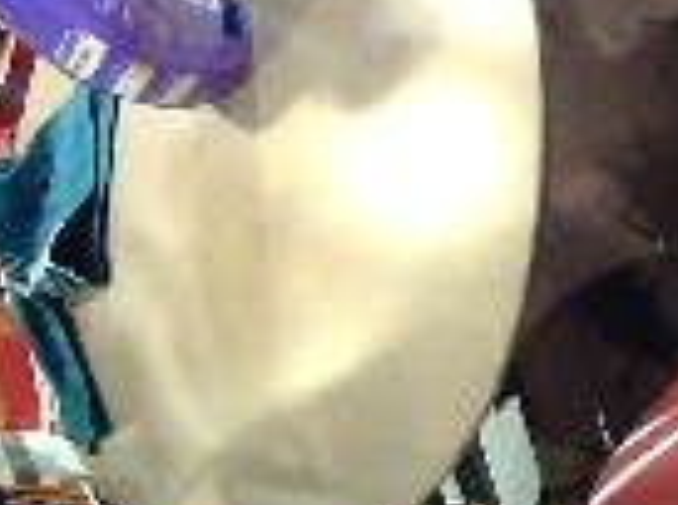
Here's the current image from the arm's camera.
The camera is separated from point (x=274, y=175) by 18.3 centimeters.
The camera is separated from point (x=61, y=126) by 38.8 centimeters.
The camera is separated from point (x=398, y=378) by 15.6 centimeters.
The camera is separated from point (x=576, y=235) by 76.1 centimeters.
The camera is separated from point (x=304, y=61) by 16.5 centimeters.
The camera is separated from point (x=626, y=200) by 68.6 centimeters.
